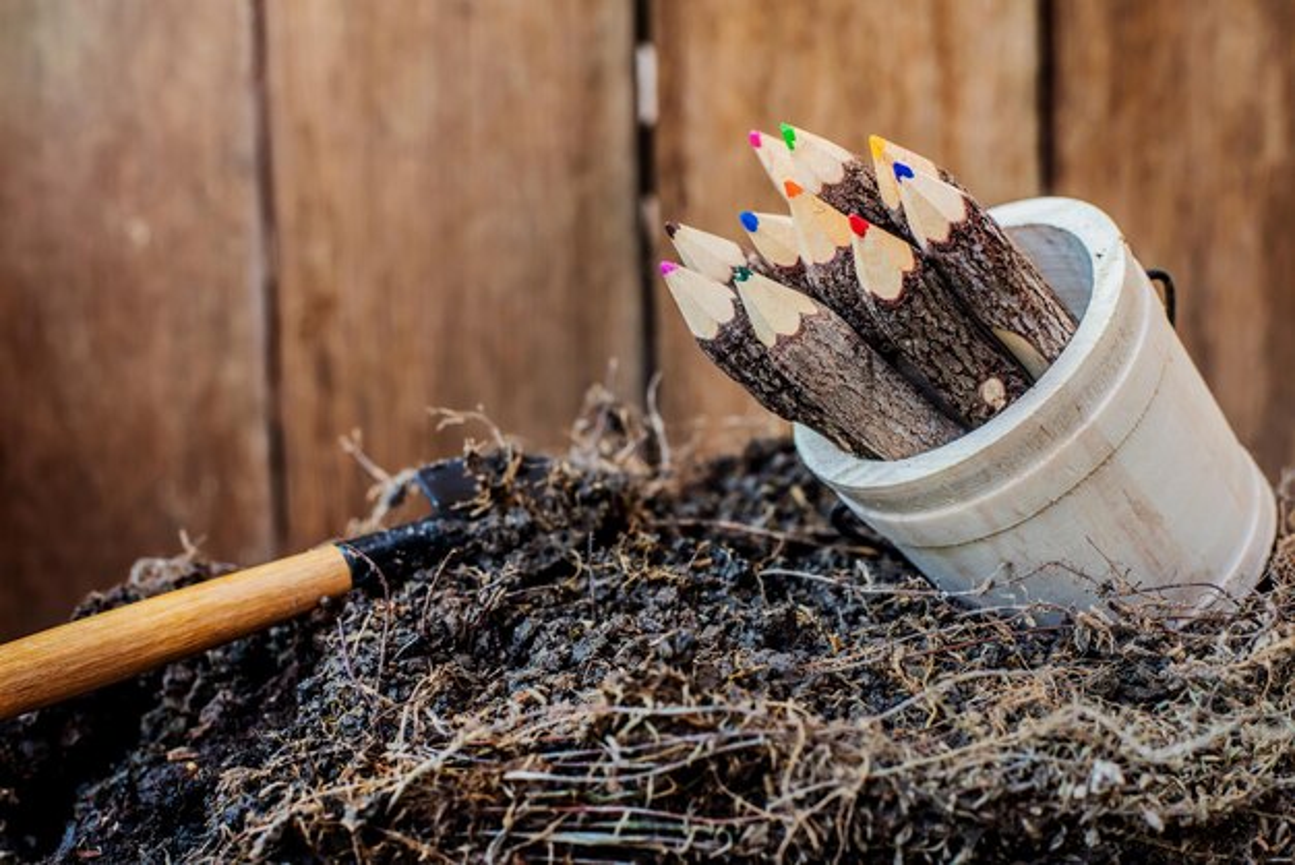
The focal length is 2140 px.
Operator: Does the width of the white wooden cup exceed 4 cm?
[a] Yes
[b] No
Robot: a
